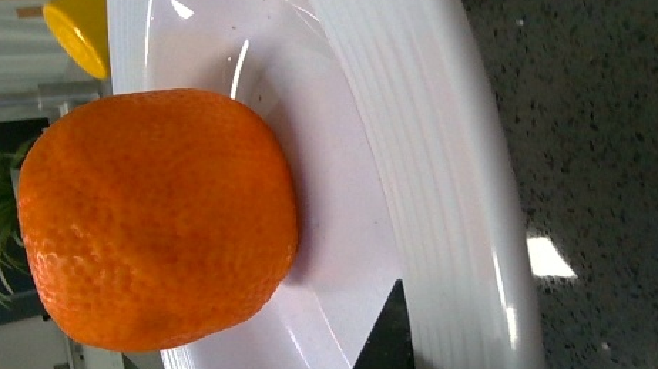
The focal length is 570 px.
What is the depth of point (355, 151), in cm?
13.2
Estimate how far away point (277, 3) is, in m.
0.142
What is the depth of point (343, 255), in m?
0.148
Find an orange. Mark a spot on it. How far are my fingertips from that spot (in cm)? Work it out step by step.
Where the fingertips would meet: at (415, 295), depth: about 10.0 cm
Orange: at (160, 211), depth: about 12.3 cm
Ahead = object depth - fingertip depth = 12.3 - 10.0 = 2.3 cm
Right of the fingertips: about -5.4 cm
Down from the fingertips: about -1.3 cm
Straight-line distance = sqrt(ahead^2 + right^2 + down^2) = sqrt(2.3^2 + (-5.4)^2 + (-1.3)^2) = 6.0 cm
